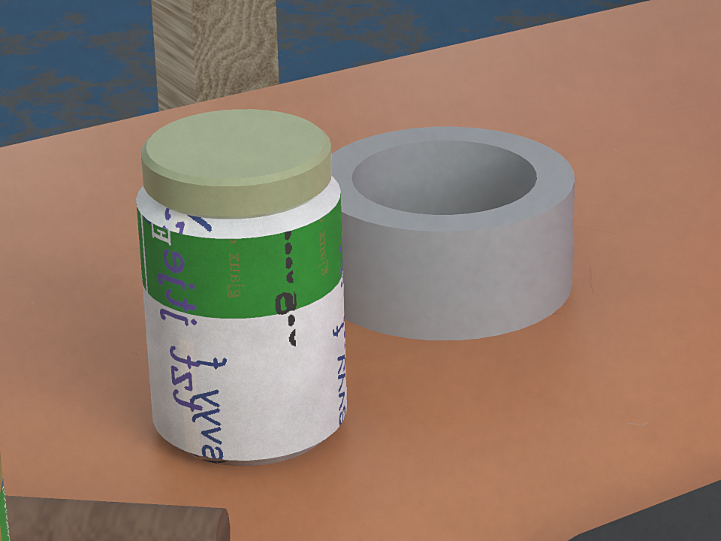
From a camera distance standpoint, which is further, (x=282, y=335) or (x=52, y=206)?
(x=52, y=206)

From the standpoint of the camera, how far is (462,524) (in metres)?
0.729

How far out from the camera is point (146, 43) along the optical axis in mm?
3046

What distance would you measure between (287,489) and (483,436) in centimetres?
7.8

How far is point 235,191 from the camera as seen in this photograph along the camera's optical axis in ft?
2.346

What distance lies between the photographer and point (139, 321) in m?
0.870

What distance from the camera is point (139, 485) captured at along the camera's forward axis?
75.7 centimetres

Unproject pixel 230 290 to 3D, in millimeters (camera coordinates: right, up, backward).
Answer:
(-45, -7, -728)

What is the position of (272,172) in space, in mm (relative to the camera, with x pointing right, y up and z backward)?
(-30, 33, -719)

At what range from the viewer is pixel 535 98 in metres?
1.080

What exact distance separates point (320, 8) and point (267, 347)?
2.462 meters

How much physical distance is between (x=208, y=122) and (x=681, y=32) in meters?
0.468

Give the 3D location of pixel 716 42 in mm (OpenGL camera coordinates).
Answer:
(191, 123, -1146)

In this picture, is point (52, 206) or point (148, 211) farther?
point (52, 206)

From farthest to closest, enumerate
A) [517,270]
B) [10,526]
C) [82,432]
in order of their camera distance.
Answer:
[517,270] → [82,432] → [10,526]

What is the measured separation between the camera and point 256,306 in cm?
73.2

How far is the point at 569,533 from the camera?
723mm

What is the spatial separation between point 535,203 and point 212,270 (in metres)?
0.174

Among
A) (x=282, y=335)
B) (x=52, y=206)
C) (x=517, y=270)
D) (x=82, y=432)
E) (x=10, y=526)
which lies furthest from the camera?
(x=52, y=206)

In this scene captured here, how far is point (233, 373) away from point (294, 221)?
0.059m

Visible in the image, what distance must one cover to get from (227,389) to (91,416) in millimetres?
79

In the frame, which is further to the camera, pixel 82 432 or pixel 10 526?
pixel 82 432

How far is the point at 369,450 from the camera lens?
0.774m
